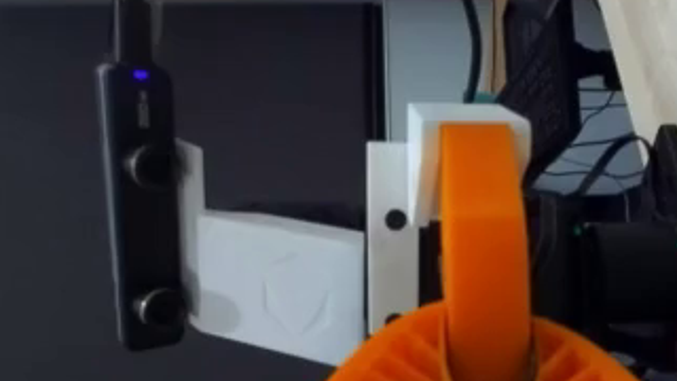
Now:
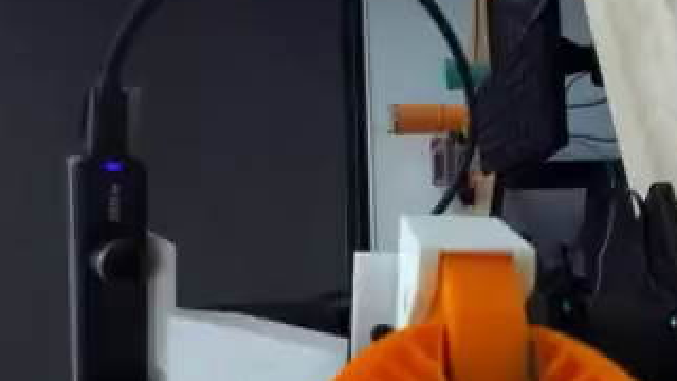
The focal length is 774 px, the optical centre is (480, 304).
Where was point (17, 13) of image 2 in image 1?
[51, 54]
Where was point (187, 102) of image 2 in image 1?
[211, 138]
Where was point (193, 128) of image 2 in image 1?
[216, 162]
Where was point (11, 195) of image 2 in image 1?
[39, 225]
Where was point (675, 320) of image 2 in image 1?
out of view
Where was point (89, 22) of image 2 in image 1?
hidden
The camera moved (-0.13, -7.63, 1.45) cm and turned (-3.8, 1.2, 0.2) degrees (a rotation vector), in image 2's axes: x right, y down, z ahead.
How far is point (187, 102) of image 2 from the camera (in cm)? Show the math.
In image 1: (211, 138)
Lens distortion: small
Corrected for the turn = (211, 138) rotated by (3.8, -1.2, -0.2) degrees = (187, 83)
Shift in y = 83 - 102 = -19 px
Pixels from centre = 83 - 304 = -221 px
Depth = (focal length * move down - pixels from centre * move ahead) / shift = (774 * (-7.63) - (-221) * 1.45) / (-19) = (-5905.62 - (-320.45)) / (-19) = -5585.17 / (-19) = 294.0 cm
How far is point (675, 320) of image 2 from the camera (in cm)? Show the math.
In image 1: out of view, so can't triangulate
Depth by eye ~ 45.2 cm
